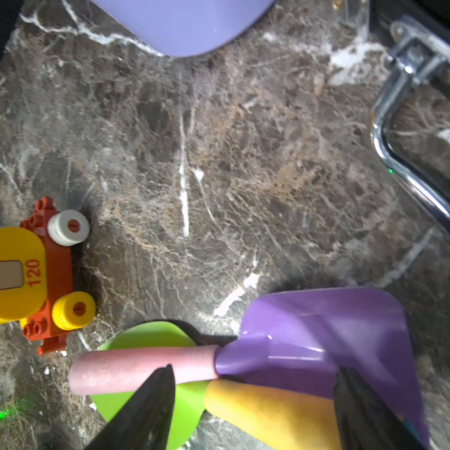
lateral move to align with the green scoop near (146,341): 75 mm left
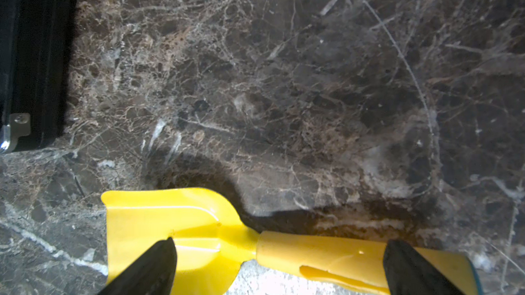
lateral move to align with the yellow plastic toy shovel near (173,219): 67 mm left
